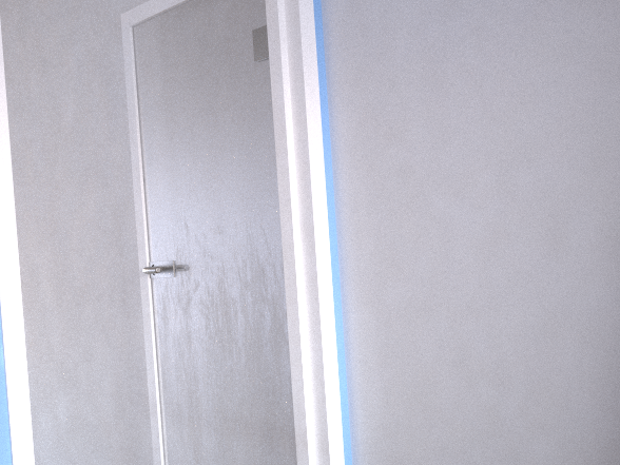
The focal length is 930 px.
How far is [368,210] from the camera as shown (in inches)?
109

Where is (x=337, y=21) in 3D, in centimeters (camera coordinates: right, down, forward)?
(8, -63, 283)

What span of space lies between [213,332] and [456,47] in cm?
132

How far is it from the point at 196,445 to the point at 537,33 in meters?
1.88

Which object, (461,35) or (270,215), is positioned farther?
(270,215)

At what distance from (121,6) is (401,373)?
2140mm

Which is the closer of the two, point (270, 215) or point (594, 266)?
point (594, 266)

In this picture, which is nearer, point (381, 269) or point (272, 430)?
point (381, 269)

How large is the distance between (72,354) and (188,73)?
193 centimetres

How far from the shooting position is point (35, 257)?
492cm

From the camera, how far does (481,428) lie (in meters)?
2.45

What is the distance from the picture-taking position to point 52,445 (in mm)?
4875

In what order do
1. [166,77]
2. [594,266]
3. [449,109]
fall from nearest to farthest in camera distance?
[594,266]
[449,109]
[166,77]

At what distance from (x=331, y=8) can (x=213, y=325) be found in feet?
3.70

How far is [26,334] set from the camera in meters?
5.09

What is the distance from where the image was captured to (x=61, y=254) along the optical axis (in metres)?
4.63

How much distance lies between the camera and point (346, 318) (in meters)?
2.86

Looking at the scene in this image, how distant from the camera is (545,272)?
227 centimetres

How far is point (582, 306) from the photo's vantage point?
219cm

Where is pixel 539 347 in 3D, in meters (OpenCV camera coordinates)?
(0.55, 0.28, 2.29)

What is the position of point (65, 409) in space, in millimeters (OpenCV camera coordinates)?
(-1257, 913, 4695)

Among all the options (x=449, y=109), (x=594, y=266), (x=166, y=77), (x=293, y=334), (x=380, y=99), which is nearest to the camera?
(x=594, y=266)

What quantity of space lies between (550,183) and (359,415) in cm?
98
